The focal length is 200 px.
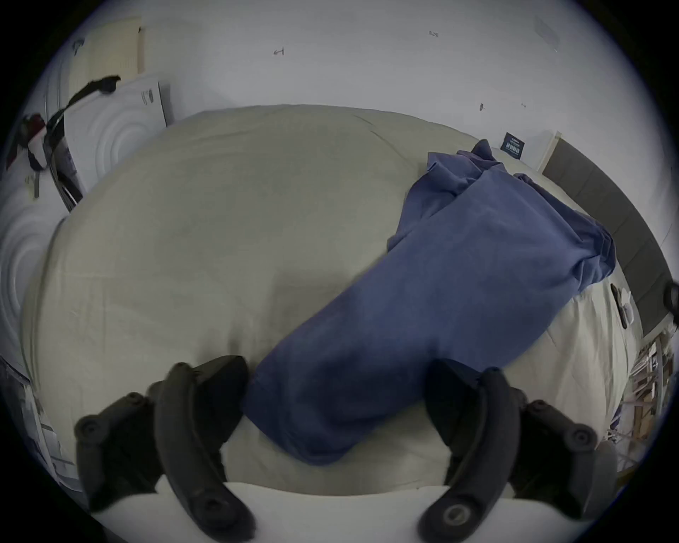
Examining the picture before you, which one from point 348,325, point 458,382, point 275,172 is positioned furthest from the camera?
point 275,172

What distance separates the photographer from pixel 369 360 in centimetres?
11.7

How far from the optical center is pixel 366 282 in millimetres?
148

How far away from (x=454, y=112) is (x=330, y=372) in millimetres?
1156

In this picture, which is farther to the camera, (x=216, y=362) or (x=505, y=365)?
(x=505, y=365)

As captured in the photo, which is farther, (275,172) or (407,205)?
(275,172)

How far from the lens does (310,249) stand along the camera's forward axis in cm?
14.5

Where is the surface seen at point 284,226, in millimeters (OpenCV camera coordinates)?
(-45, -37, 156)

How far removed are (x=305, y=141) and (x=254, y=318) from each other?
28.7 centimetres

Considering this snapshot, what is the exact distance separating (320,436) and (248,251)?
0.421 feet

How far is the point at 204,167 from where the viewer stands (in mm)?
217

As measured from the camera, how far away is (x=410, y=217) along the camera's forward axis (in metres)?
0.169

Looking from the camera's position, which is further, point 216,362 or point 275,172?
point 275,172

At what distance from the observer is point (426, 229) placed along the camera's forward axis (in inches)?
5.91

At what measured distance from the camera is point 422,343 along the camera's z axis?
0.126 meters

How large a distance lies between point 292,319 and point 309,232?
7.1 centimetres

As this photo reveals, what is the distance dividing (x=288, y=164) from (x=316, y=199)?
8.8 centimetres

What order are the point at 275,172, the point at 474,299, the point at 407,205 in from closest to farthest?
the point at 474,299 < the point at 407,205 < the point at 275,172

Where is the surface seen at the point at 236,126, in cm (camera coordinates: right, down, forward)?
(-24.6, -34.6, 34.9)

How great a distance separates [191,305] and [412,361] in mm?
152

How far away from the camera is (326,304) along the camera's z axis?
0.121 m

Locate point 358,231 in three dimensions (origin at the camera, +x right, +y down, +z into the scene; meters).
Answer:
(0.015, -0.034, 0.160)

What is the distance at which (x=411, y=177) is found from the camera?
232 mm
